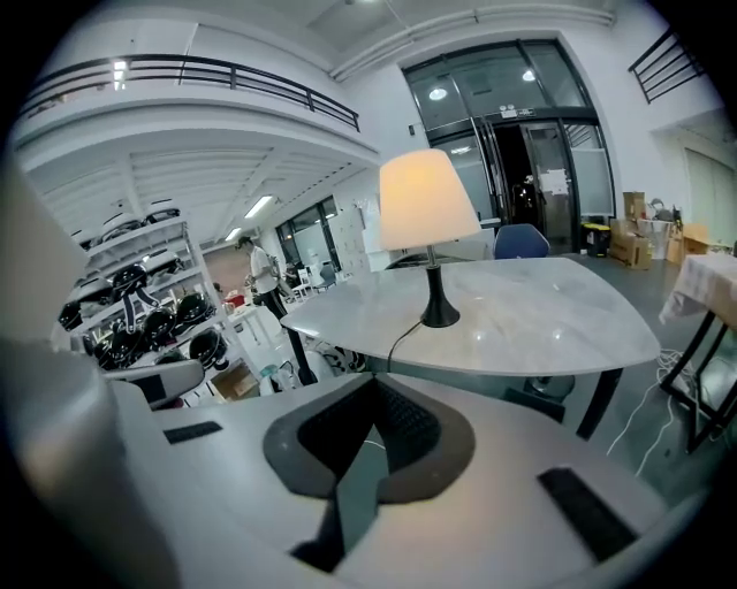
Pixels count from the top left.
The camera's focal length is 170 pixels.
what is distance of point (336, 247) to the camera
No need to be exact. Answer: 4.1 m
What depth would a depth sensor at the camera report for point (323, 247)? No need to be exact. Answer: 5.0 m
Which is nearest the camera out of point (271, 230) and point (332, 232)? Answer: Point (332, 232)
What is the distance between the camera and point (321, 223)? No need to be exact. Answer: 4.7 m
